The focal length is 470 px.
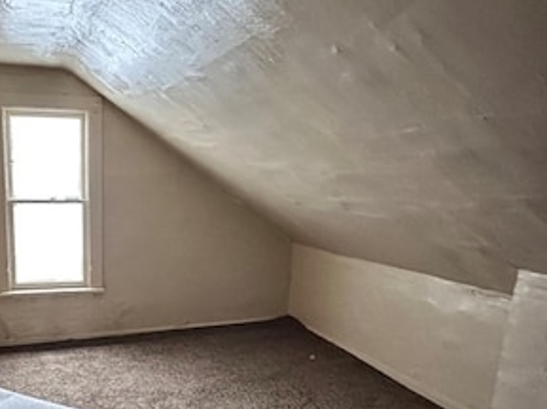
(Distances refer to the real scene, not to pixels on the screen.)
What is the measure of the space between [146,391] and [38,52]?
2.12 m

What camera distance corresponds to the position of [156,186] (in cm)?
358

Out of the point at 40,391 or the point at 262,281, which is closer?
the point at 40,391

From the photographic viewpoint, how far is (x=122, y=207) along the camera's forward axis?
11.4ft

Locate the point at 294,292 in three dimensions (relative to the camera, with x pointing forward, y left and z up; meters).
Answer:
(4.24, -0.14, -0.79)

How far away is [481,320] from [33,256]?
2.89 m

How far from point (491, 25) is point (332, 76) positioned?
1.71 feet

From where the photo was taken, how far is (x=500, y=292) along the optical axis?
8.73 feet

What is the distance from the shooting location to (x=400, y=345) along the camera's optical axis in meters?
3.19

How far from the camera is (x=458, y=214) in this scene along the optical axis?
84.7 inches

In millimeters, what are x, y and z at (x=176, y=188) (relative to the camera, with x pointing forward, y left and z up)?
(3666, 776, 115)

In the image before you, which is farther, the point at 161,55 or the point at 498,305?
the point at 498,305

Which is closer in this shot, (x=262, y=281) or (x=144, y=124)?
(x=144, y=124)

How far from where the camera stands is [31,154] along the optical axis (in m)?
3.20

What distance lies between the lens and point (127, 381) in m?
2.73

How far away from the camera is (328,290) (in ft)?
12.6

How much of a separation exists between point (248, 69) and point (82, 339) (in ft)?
8.25

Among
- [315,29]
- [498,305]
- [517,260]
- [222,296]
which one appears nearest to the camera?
[315,29]

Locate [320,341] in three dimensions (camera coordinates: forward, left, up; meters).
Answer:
(3.80, -0.33, -1.09)

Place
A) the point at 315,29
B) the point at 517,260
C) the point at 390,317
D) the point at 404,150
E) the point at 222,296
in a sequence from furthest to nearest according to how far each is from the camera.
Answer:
the point at 222,296 > the point at 390,317 > the point at 517,260 > the point at 404,150 > the point at 315,29

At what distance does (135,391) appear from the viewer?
2.62 m

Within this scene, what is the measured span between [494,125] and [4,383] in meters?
2.71

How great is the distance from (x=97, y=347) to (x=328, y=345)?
1762mm
